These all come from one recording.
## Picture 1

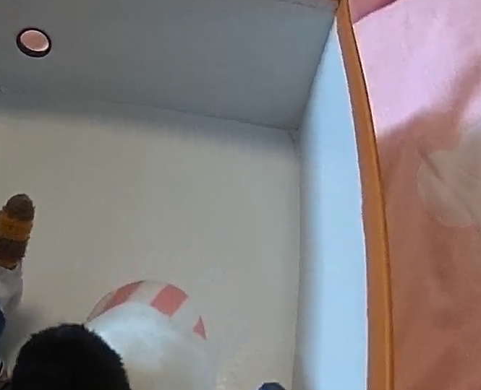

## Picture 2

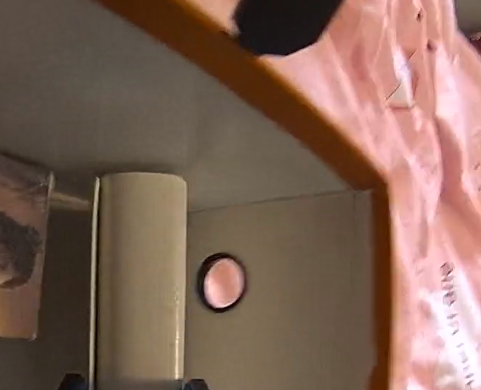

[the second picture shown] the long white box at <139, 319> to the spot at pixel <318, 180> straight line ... 9.9 centimetres.
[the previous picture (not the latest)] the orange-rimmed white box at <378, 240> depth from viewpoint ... 18.6 centimetres.
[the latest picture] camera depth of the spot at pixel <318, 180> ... 20.3 centimetres.
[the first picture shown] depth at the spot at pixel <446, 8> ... 41.2 centimetres.
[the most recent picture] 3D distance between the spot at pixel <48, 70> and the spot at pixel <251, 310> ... 14.1 centimetres.
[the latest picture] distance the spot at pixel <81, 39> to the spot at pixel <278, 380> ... 15.9 centimetres.
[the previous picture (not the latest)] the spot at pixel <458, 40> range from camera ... 37.8 centimetres.
